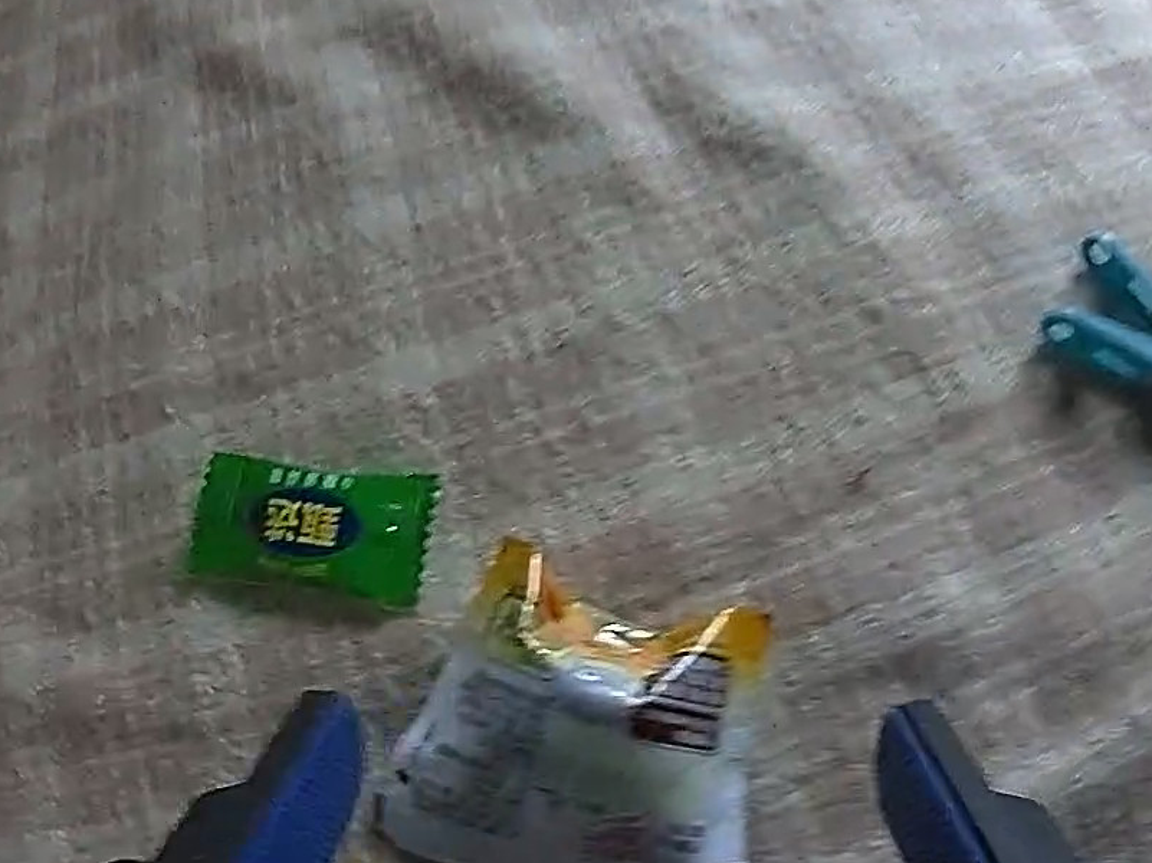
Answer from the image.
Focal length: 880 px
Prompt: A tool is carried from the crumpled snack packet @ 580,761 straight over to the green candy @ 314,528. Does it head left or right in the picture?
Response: left

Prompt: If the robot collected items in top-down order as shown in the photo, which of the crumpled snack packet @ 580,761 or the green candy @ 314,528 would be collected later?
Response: the crumpled snack packet

